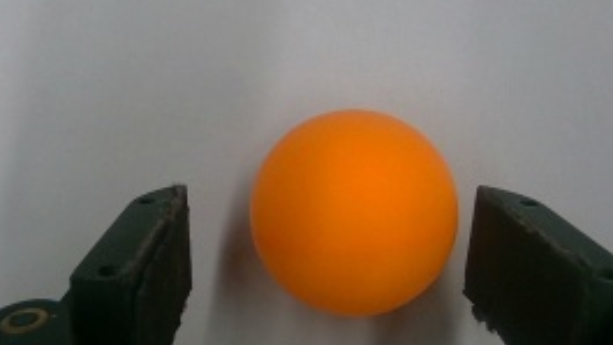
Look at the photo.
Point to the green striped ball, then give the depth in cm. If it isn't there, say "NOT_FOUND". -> NOT_FOUND
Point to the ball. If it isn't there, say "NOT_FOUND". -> (355, 214)
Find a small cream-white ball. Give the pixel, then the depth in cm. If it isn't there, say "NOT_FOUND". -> NOT_FOUND
